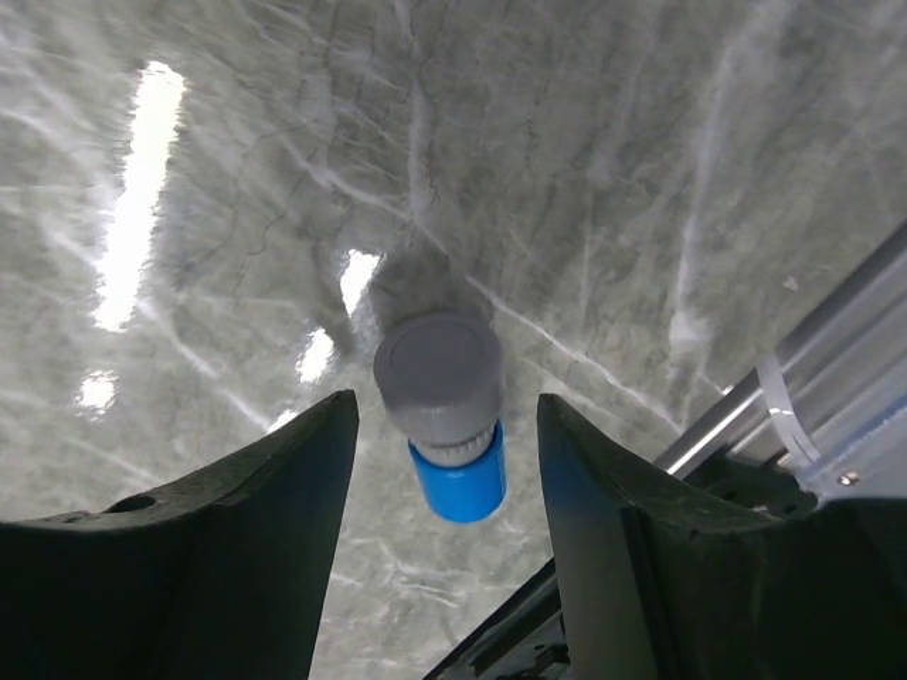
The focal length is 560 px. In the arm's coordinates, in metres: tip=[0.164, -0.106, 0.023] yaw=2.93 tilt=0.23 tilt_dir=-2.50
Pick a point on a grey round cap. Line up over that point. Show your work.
Grey round cap: at (435, 361)
Where the gripper would land: (444, 406)
Offset right in the image ≈ -0.002 m
Offset up in the image ≈ 0.017 m
Image right, in the arm's axes = (cos(yaw), sin(yaw)) = (cos(2.93), sin(2.93)) = (-0.978, 0.210)
Image up, in the arm's axes = (-sin(yaw), cos(yaw)) = (-0.210, -0.978)
Move = offset right × image right + offset up × image up = -0.002 × (-0.978, 0.210) + 0.017 × (-0.210, -0.978) = (-0.002, -0.017) m
New position = tip + move = (0.164, -0.106) + (-0.002, -0.017) = (0.162, -0.123) m
Length of the move = √((-0.002)² + (-0.017)²) = 0.017 m
Lined up before the move (within 0.02 m)? 0.017 < 0.02, so yes
